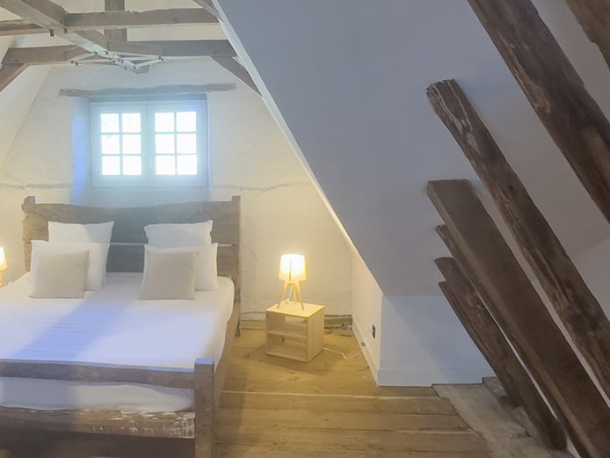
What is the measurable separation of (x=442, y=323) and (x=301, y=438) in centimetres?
124

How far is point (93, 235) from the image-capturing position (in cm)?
422

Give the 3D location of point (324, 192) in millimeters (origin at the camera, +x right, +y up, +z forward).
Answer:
(69, 178, 2594)

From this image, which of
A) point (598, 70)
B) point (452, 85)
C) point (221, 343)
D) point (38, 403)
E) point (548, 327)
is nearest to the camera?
point (598, 70)

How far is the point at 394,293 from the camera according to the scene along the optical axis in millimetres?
3567

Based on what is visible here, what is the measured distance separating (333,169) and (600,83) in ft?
3.44

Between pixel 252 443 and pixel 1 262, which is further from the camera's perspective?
pixel 1 262

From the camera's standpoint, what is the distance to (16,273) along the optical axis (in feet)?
15.4

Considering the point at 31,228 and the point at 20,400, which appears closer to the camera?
the point at 20,400

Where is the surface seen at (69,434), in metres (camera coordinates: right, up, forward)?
(-1.30, -1.13, 2.84)

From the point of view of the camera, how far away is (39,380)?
2.43 meters

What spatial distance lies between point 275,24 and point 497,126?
30.5 inches

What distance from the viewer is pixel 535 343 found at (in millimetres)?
2066

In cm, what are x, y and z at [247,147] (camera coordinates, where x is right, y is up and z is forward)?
(-53, 71, 461)

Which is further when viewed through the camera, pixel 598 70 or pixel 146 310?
pixel 146 310

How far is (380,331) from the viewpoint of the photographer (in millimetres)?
3662

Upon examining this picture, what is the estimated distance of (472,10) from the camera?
140 centimetres

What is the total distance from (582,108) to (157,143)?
4.01 m

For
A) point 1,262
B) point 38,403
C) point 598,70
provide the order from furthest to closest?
point 1,262 > point 38,403 > point 598,70

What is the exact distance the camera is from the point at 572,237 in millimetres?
2245

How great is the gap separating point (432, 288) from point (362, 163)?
4.99ft

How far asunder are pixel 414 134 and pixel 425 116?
120 mm

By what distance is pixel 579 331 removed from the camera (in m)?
1.68
